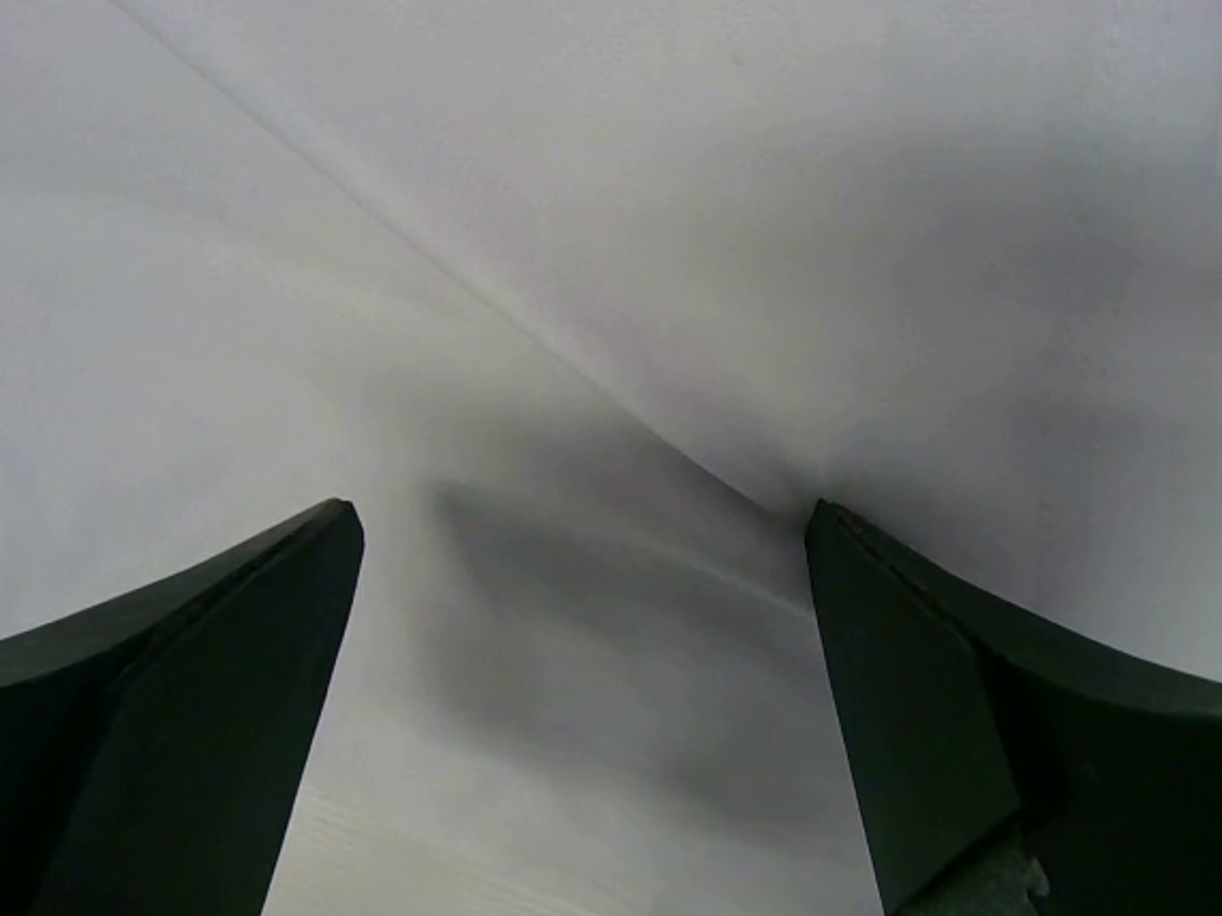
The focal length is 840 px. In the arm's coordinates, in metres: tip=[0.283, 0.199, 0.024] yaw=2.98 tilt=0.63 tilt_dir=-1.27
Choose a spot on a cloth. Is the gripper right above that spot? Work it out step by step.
Cloth: at (583, 240)
Going straight down, the gripper lands at: (604, 498)
Error right in the image ~ -0.004 m
Error up in the image ~ 0.048 m
Image right, in the arm's axes = (cos(yaw), sin(yaw)) = (cos(2.98), sin(2.98)) = (-0.987, 0.161)
Image up, in the arm's axes = (-sin(yaw), cos(yaw)) = (-0.161, -0.987)
Move = error right * image right + error up * image up = -0.004 * (-0.987, 0.161) + 0.048 * (-0.161, -0.987) = (-0.004, -0.048) m
Target = tip + move = (0.283, 0.199) + (-0.004, -0.048) = (0.279, 0.151) m
Distance to move = sqrt((-0.004)**2 + (-0.048)**2) = 0.048 m
Lined up (within 0.02 m)? 0.048 >= 0.02, so no
